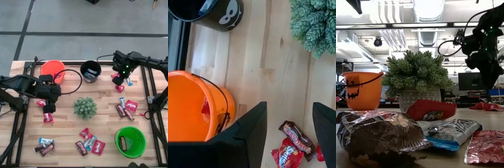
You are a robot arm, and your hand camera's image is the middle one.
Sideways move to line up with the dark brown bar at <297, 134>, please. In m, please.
Right: 0.036 m
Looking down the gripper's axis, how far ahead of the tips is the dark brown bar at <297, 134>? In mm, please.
186 mm
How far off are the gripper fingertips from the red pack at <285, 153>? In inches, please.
10.9 in
